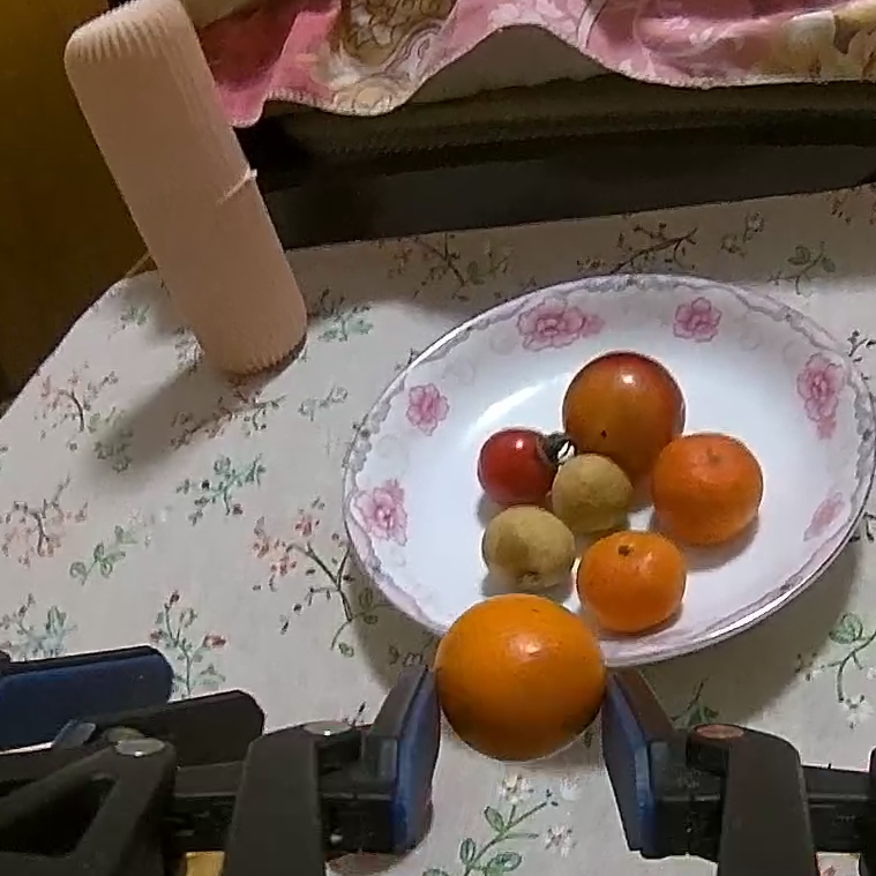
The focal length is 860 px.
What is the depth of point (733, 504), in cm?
26.8
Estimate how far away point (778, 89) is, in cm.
37.0
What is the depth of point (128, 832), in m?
0.07
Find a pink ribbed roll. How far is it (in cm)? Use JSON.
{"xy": [139, 70], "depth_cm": 30.2}
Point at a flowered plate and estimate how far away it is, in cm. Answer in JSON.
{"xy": [761, 373], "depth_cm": 32.1}
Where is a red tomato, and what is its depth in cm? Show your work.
Pixel: (517, 466)
Edge pixels: (478, 467), (555, 467)
Apparent span = 555 - 478 = 77 px
Real span ≈ 2.8 cm
Depth = focal length × real span / apparent span = 860 × 2.8 / 77 = 31.3 cm
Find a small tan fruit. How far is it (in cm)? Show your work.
Pixel: (530, 551)
Edge pixels: (483, 547), (574, 547)
Apparent span = 574 - 483 = 91 px
Real span ≈ 2.9 cm
Depth = focal length × real span / apparent span = 860 × 2.9 / 91 = 27.4 cm
